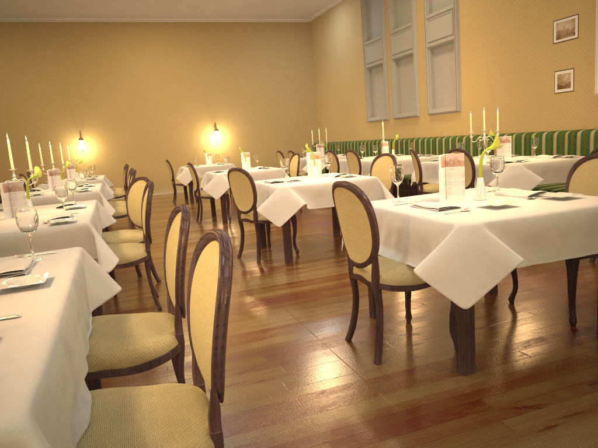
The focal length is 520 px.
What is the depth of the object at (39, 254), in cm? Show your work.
Edge pixels: (15, 256), (58, 252)
True size ~ 19.7 cm
Apparent size = sqrt((58 - 15)**2 + (256 - 252)**2) = 43 px
Depth = focal length * true size / apparent size = 520 * 19.7 / 43 = 238.2 cm
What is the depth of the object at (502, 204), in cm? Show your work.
Edge pixels: (480, 203), (520, 203)
True size ~ 20.7 cm
Apparent size = 520 - 480 = 40 px
Depth = focal length * true size / apparent size = 520 * 20.7 / 40 = 269.1 cm
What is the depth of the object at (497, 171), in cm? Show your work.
Edge pixels: (496, 156), (496, 191)
True size ~ 22.3 cm
Apparent size = 191 - 156 = 35 px
Depth = focal length * true size / apparent size = 520 * 22.3 / 35 = 331.3 cm
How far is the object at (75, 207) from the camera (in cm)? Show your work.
Edge pixels: (64, 208), (85, 206)
True size ~ 17.8 cm
Apparent size = sqrt((85 - 64)**2 + (208 - 206)**2) = 21 px
Depth = focal length * true size / apparent size = 520 * 17.8 / 21 = 440.8 cm
